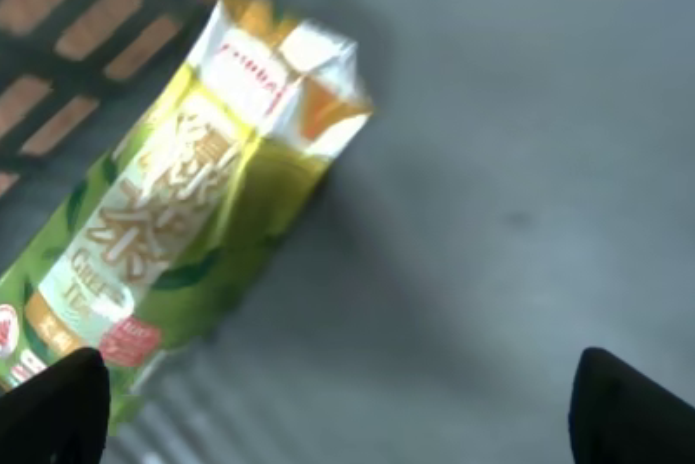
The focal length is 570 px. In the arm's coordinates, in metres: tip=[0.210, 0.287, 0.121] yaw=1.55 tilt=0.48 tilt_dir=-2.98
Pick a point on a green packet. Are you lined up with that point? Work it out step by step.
Green packet: at (145, 256)
Spot straight below the gripper: (355, 285)
Offset right in the picture ≈ -0.053 m
Offset up in the picture ≈ 0.014 m
Picture right, in the arm's axes = (cos(yaw), sin(yaw)) = (cos(1.55), sin(1.55)) = (0.021, 1.000)
Picture up, in the arm's axes = (-sin(yaw), cos(yaw)) = (-1.000, 0.021)
Move = offset right × picture right + offset up × picture up = -0.053 × (0.021, 1.000) + 0.014 × (-1.000, 0.021) = (-0.015, -0.053) m
Target = tip + move = (0.210, 0.287) + (-0.015, -0.053) = (0.195, 0.234) m
Distance to move = √((-0.015)² + (-0.053)²) = 0.055 m
Lined up (within 0.02 m)? 0.055 ≥ 0.02, so no
